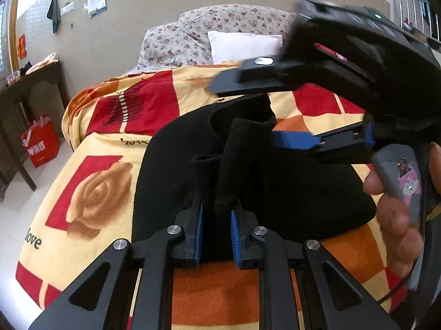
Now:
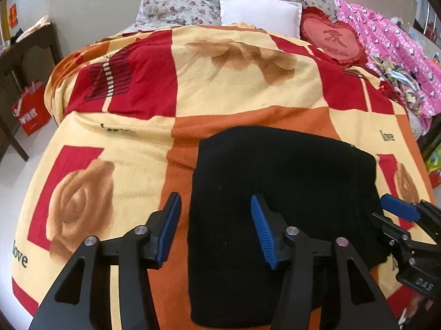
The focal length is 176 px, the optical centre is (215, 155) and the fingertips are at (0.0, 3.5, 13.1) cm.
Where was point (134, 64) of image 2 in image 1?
[144, 96]
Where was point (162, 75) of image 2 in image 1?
[167, 103]
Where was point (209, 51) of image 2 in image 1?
[202, 83]
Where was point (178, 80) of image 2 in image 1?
[180, 107]
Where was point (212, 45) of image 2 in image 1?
[205, 79]
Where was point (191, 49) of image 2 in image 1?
[188, 83]
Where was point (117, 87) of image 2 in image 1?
[131, 114]
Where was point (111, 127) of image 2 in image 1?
[130, 140]
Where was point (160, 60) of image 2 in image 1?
[165, 92]
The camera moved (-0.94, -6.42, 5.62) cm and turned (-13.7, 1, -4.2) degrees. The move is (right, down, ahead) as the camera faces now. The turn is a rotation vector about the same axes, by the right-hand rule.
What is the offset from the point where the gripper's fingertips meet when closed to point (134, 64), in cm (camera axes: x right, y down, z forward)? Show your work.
Same point in image 1: (144, 96)
Lens distortion: too large to triangulate
Depth by eye ~ 24.9 cm
Right of the camera ~ -13.8 cm
Down from the camera ~ -15.7 cm
Offset = (right, down, depth) - fingertips = (-13.8, -15.7, 24.9) - (0.0, 3.5, 13.1) = (-13.8, -19.2, 11.8) cm
Between the fingers? no
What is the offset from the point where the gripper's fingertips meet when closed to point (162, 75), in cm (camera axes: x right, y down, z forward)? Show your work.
Same point in image 1: (167, 103)
Lens distortion: too large to triangulate
Depth by eye ~ 25.2 cm
Right of the camera ~ -8.5 cm
Down from the camera ~ -12.9 cm
Offset = (right, down, depth) - fingertips = (-8.5, -12.9, 25.2) - (0.0, 3.5, 13.1) = (-8.5, -16.4, 12.1) cm
Between the fingers? no
